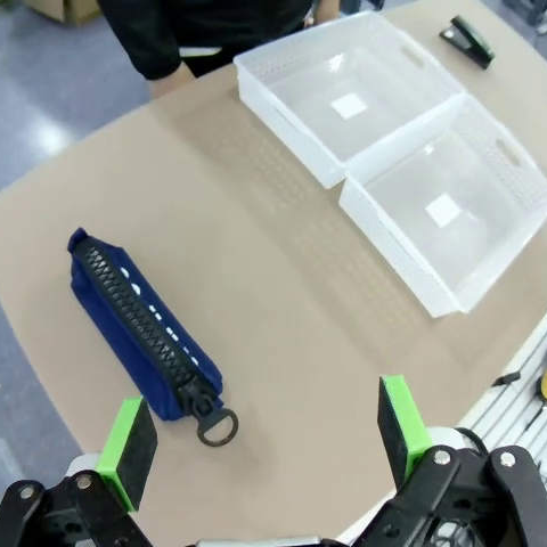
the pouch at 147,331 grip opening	78 millimetres
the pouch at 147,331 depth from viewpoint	362 millimetres
